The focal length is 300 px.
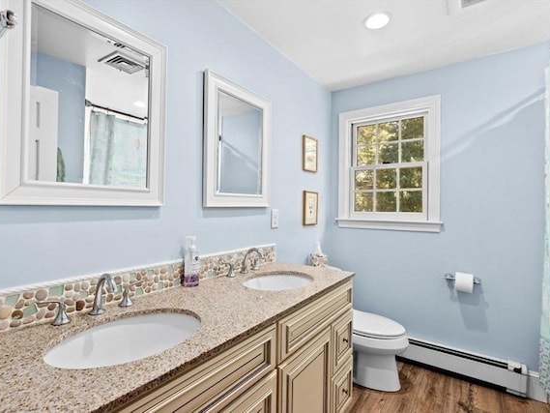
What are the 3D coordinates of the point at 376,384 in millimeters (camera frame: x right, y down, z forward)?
(697, 1222, 2052)

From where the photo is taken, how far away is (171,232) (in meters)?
1.36

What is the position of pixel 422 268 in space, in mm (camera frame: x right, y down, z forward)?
(1178, 493, 2383)

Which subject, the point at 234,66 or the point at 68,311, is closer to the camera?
the point at 68,311

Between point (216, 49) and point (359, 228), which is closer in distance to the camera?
point (216, 49)

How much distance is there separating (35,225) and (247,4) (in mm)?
1478

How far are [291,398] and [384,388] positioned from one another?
1.20 m

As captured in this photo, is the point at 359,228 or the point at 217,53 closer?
the point at 217,53

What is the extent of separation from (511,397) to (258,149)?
2.34 meters

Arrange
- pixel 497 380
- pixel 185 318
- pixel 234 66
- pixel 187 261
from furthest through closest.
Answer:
pixel 497 380, pixel 234 66, pixel 187 261, pixel 185 318

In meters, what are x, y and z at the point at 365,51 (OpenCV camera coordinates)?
(0.65, -1.10, 2.12)

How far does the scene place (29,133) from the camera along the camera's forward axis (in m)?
0.91

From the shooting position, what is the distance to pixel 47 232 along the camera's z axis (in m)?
0.96

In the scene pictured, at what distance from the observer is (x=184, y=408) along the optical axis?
737mm

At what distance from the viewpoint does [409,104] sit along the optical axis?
2448 mm

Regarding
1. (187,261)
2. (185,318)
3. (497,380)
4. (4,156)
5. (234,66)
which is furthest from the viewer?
(497,380)

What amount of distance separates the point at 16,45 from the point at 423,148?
8.36 ft

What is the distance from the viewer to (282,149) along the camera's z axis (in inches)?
84.5

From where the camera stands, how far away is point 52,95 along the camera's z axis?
967mm

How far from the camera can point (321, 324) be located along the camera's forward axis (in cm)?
141

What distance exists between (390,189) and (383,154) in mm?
323

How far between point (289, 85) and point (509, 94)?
5.02ft

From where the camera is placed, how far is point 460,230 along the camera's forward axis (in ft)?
7.38
